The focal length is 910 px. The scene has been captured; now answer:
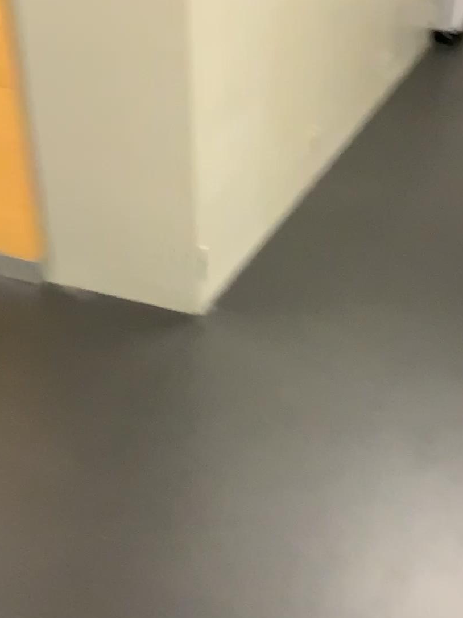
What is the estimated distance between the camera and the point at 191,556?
1822mm

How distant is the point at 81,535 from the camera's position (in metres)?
1.88

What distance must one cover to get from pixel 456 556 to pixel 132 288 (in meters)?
1.26

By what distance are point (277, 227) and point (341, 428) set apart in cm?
102

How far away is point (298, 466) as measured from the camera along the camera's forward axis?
2055mm

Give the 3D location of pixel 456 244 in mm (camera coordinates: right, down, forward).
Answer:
(748, -212, 2998)

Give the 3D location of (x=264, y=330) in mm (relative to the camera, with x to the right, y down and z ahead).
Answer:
(92, 60, 2541)

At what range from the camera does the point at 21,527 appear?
1.90 m

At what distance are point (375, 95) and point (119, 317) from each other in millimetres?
1844

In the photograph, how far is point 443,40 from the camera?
16.2ft

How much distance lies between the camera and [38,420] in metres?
2.21

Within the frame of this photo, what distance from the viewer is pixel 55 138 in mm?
2513

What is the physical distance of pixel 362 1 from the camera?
10.9ft

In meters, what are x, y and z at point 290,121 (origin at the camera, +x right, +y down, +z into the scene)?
(0.18, -0.57, 2.81)

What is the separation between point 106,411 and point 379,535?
74 cm

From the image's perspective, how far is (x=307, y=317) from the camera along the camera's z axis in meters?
2.60
